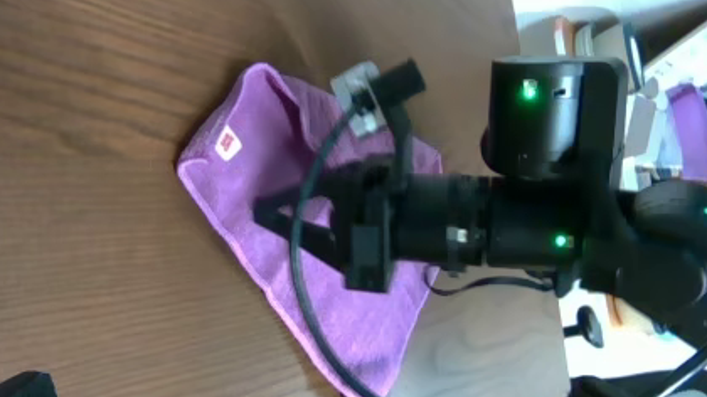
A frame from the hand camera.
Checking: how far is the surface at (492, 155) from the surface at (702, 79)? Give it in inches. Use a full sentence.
The surface at (492, 155) and the surface at (702, 79) sit about 71.9 in from each other.

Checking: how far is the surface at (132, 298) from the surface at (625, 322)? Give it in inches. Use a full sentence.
The surface at (132, 298) and the surface at (625, 322) sit about 49.0 in from each other.

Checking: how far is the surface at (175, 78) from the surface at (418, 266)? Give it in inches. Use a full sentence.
The surface at (175, 78) and the surface at (418, 266) sit about 12.8 in from each other.

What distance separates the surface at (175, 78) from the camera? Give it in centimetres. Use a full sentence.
In this image, the depth of the surface at (175, 78) is roughly 34.8 cm.

